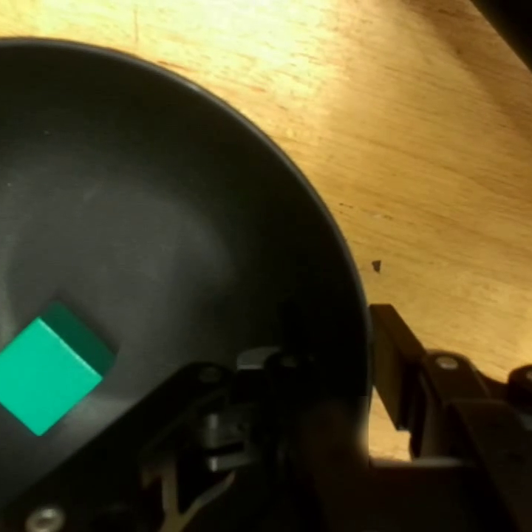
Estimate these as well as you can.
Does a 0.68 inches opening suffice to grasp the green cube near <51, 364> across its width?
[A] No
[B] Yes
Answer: [A]
